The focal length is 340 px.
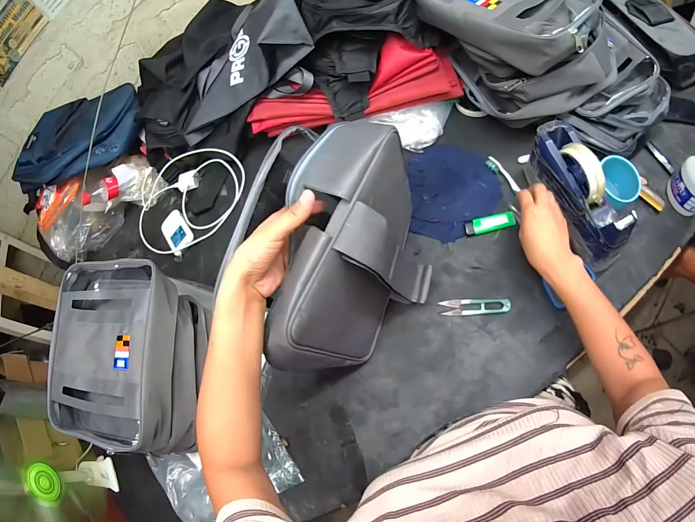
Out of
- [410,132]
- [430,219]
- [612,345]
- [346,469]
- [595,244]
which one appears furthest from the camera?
[410,132]

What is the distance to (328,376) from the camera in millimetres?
494

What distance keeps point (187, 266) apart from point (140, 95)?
1.655 ft

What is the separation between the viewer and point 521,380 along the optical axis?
15.62 inches

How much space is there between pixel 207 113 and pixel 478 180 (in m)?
0.537

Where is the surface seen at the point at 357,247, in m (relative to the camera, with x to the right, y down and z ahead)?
(0.009, -0.013, 0.319)

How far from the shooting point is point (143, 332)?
381 mm

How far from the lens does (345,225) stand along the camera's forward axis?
12.48 inches

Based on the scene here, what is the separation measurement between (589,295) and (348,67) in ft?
1.637

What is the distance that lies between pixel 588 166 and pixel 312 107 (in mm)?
468

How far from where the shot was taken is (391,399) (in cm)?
45.1

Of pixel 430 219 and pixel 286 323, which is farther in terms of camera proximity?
pixel 430 219

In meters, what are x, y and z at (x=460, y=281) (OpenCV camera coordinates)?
(0.166, 0.029, 0.478)

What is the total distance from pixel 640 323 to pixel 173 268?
5.196 feet

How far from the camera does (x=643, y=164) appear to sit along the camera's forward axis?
1.379 feet

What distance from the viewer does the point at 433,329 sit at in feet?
1.515

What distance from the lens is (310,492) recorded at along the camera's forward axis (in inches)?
17.07

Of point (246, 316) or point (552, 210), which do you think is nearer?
point (246, 316)

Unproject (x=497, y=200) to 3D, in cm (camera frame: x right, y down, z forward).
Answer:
(23.6, -9.9, 49.4)

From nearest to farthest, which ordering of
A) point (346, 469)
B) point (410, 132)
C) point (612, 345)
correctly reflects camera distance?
point (612, 345) < point (346, 469) < point (410, 132)

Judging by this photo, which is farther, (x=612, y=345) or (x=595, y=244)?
(x=595, y=244)

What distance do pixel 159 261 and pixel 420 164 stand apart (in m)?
0.592

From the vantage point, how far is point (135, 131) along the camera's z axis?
681 millimetres
